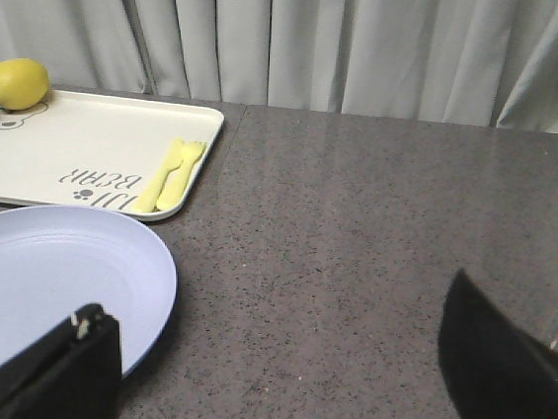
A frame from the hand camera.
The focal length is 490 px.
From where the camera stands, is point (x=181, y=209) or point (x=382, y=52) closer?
Point (x=181, y=209).

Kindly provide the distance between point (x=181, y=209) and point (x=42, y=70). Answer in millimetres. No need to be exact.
About 331mm.

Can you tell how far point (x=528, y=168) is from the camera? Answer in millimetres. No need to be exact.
About 627mm.

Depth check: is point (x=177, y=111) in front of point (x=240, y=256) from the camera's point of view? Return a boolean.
False

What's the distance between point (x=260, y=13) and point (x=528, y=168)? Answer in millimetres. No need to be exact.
About 404mm.

